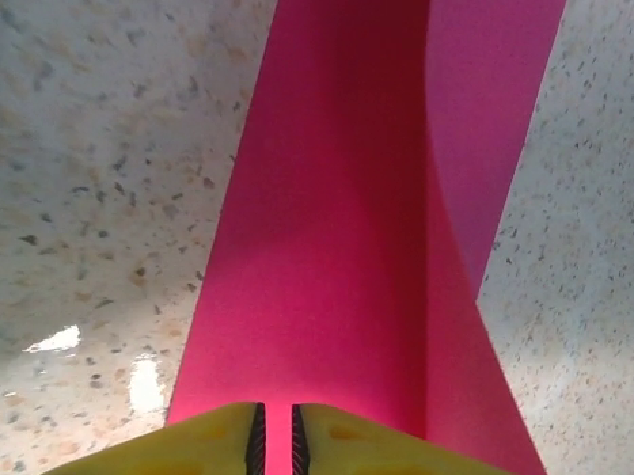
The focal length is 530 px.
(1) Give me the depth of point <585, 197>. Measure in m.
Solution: The camera is 0.213m from point <585, 197>.
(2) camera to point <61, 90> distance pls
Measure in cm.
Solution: Maybe 8.9cm.
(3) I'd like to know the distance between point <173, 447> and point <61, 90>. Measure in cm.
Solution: 6.3cm
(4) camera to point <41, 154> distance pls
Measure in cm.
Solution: Its depth is about 9.0cm.
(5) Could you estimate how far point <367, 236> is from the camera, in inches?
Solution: Maybe 5.5in.
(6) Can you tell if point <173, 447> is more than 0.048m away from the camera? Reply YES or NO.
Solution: YES
